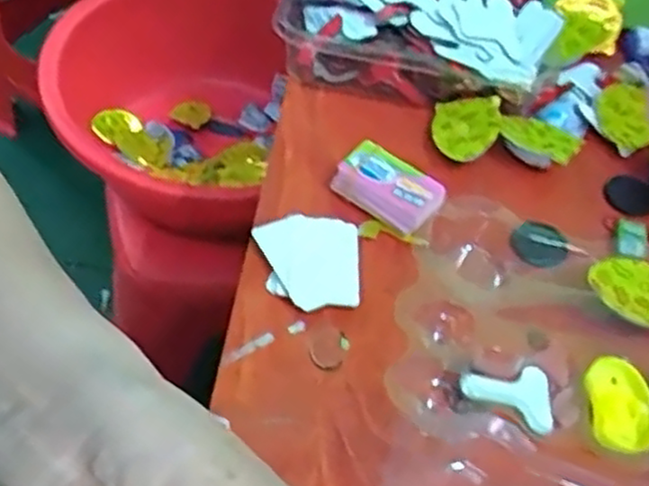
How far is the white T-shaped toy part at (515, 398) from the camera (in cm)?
33.2
